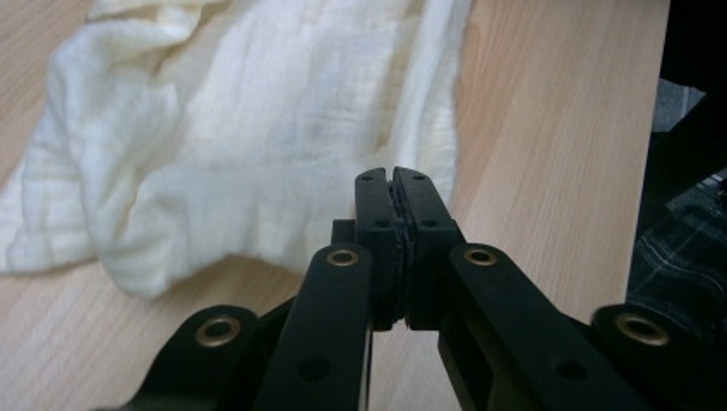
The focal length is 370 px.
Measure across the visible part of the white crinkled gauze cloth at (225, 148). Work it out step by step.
True size ≈ 16.7 cm
Edges: (28, 148), (455, 148)
Apparent size = 455 − 28 = 427 px
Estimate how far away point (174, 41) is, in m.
0.161
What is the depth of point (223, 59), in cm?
16.9
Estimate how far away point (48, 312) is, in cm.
12.2
